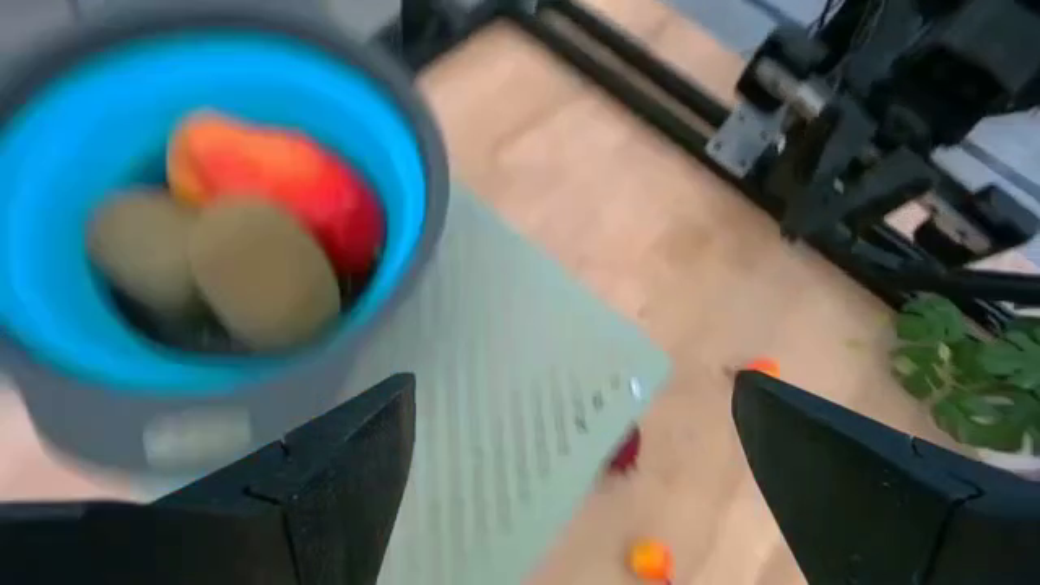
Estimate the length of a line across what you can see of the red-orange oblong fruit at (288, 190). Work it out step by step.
True size ≈ 11.4 cm
Endpoints: (174, 132), (383, 238)
Size in pixels = √((383 - 174)² + (238 - 132)²) = 234 px
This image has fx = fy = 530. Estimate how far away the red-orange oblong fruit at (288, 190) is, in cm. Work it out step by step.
Distance from the camera = focal length · true size / size in pixels = 530 · 11.4 / 234 = 25.8 cm
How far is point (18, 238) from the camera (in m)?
0.218
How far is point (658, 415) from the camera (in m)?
0.451
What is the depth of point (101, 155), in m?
0.256
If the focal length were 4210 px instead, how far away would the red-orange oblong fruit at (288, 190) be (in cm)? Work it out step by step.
Distance from the camera = focal length · true size / size in pixels = 4210 · 11.4 / 234 = 205.1 cm
